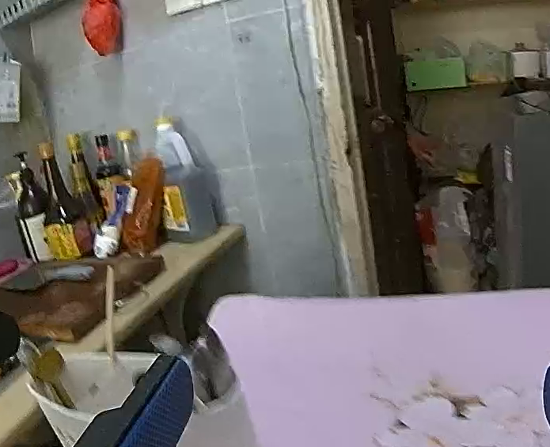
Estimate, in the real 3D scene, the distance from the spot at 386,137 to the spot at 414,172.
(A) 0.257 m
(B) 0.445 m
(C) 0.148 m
(A)
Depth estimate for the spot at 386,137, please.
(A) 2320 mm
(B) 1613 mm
(B)
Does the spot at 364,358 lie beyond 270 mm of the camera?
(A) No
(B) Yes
(B)
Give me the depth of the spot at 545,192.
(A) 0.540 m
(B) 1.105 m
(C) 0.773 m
(B)
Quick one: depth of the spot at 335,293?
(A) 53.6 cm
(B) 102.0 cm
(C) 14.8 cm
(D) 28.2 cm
(B)
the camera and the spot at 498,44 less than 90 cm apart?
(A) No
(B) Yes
(A)
